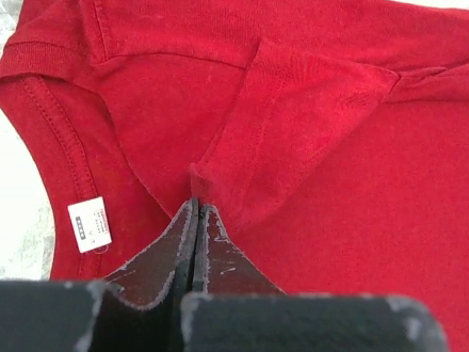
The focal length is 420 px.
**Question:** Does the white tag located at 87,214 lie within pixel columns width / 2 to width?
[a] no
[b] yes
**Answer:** [a]

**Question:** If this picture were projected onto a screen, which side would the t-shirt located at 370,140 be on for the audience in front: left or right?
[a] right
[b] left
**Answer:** [a]

